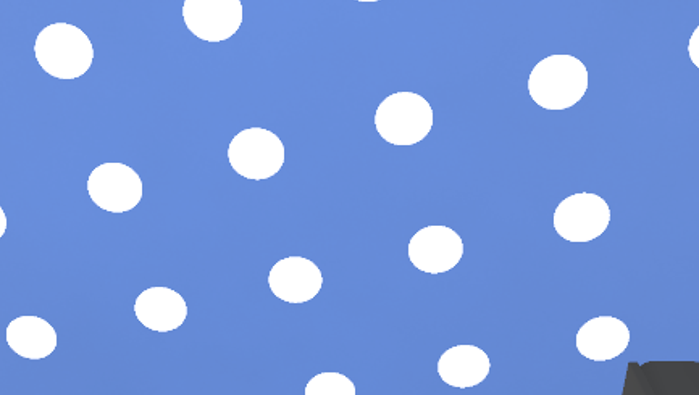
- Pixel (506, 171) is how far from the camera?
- 0.208 m
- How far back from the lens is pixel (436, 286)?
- 0.221 m
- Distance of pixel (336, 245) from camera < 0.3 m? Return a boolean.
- true
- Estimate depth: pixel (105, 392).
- 0.232 m
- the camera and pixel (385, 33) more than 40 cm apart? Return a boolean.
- false
